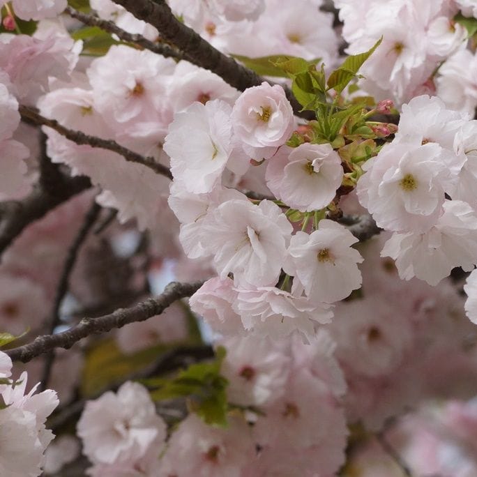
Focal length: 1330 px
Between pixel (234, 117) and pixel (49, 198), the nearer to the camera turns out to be pixel (234, 117).
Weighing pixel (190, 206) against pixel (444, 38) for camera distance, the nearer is pixel (190, 206).
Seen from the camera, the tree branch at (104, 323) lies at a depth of 674 mm.
